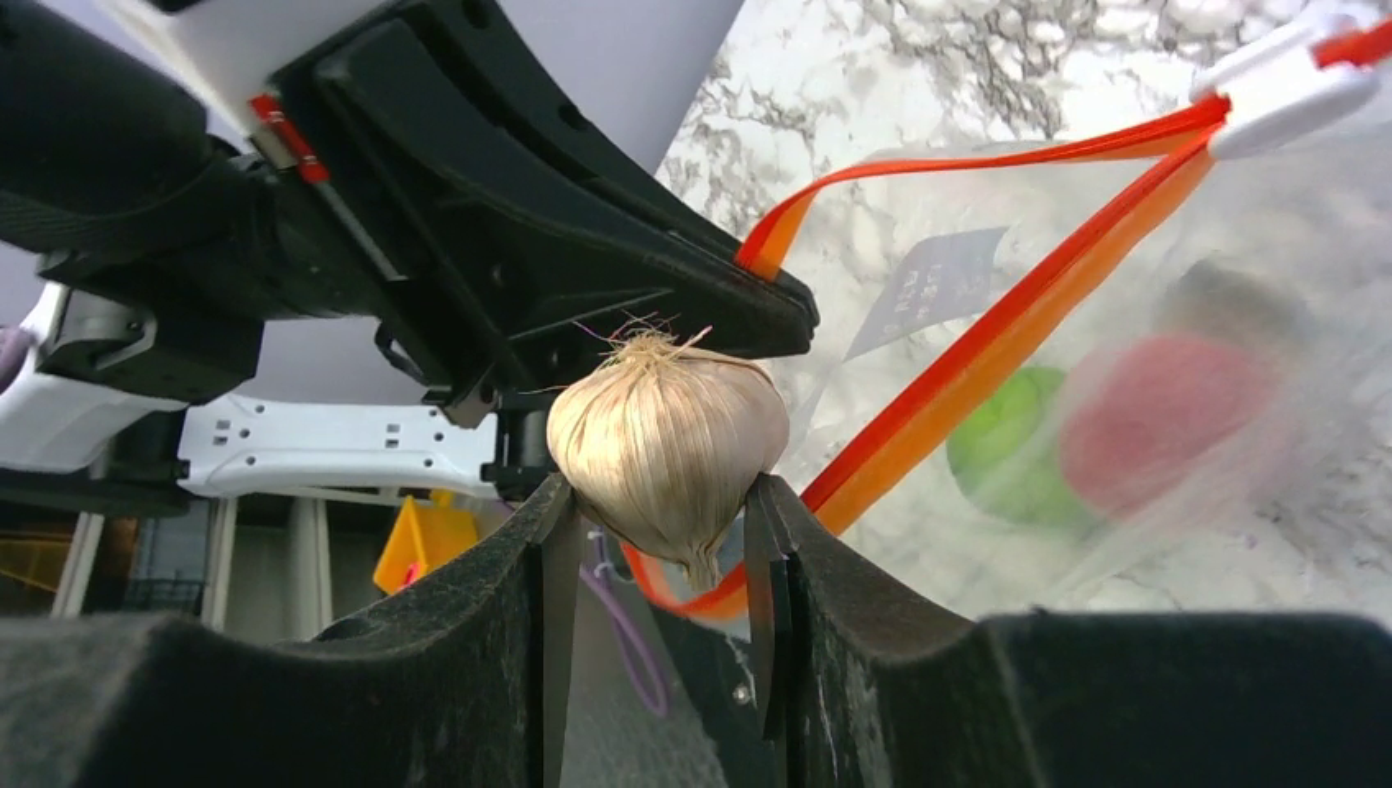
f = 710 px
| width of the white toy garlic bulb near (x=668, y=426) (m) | 0.04 |
